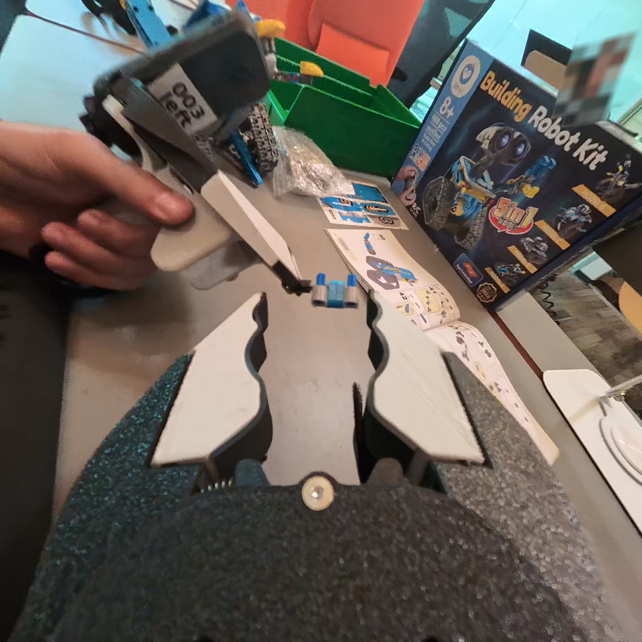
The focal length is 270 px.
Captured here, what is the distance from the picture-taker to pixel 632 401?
6.118ft

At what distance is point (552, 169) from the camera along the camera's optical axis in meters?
0.322

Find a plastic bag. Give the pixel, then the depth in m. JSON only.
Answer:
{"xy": [305, 167], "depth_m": 0.373}

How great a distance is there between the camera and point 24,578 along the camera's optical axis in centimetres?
11.6

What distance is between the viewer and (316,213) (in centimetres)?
39.6

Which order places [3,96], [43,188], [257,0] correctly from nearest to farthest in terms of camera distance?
[43,188] < [3,96] < [257,0]

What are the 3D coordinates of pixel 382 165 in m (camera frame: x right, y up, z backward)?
(0.125, 0.316, -0.547)

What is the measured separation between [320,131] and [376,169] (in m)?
0.159

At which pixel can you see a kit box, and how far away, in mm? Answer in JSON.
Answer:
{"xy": [521, 180], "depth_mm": 352}

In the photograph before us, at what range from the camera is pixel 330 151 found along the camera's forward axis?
1.581ft

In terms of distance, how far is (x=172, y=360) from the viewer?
0.203m

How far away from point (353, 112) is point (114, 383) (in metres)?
0.488

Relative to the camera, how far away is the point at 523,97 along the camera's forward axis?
33.5cm

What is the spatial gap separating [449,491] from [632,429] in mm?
537

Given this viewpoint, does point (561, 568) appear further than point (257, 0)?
No

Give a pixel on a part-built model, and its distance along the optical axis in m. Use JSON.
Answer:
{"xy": [257, 139], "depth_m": 0.343}

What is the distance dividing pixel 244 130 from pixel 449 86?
1.060 ft

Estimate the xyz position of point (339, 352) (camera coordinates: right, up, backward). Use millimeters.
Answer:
(19, -31, -268)

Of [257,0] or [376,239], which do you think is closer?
[376,239]

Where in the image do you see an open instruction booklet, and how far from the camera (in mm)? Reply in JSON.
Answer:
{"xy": [410, 295], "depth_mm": 339}

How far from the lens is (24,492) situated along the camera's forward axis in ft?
0.422
